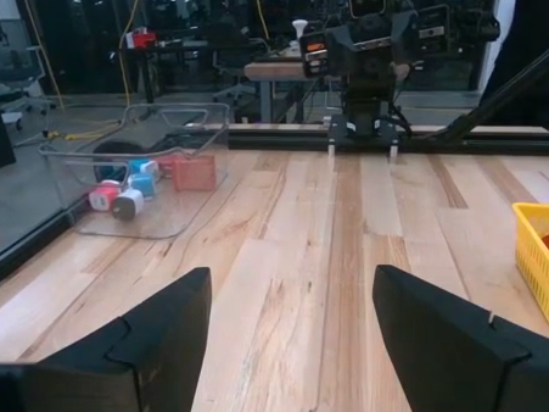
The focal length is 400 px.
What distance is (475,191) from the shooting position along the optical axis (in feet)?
1.81

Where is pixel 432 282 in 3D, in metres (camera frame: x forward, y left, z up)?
(0.372, -0.148, -0.072)

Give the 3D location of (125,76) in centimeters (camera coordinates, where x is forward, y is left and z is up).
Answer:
(454.6, 173.0, 150.7)

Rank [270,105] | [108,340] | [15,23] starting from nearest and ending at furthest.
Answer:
[108,340], [270,105], [15,23]

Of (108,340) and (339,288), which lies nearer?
(108,340)

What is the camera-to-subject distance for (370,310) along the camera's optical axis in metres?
0.34

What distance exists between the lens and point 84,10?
4.32 meters

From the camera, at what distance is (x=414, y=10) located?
47.8 centimetres

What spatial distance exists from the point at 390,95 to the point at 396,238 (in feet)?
1.06

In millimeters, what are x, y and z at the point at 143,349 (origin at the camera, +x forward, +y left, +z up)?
(60, 21, -22)

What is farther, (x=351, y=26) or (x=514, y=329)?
(x=351, y=26)

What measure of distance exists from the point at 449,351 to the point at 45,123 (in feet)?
17.03

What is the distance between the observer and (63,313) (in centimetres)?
34.2

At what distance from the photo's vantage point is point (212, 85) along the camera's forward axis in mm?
4490

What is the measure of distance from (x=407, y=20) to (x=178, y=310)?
499 millimetres

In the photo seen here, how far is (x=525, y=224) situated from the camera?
0.36 meters

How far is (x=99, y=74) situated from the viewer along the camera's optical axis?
15.098 feet

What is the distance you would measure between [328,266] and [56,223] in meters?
0.33

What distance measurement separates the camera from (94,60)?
453.7 cm

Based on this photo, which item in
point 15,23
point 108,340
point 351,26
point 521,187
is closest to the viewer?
point 108,340

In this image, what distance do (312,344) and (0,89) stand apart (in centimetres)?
517.4

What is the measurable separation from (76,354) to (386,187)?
1.817ft

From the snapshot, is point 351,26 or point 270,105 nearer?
point 351,26
